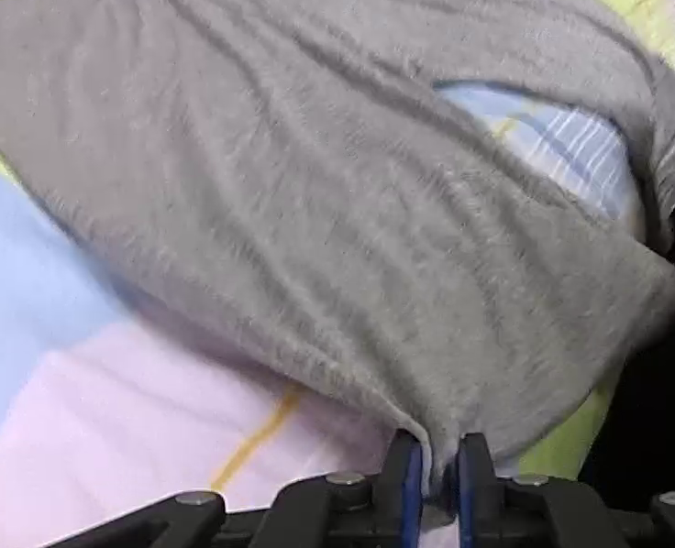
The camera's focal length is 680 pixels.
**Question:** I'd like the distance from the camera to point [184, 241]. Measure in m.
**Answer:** 0.259 meters

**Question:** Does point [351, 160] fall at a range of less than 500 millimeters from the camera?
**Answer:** Yes

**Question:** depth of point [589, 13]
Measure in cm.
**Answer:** 44.7 centimeters

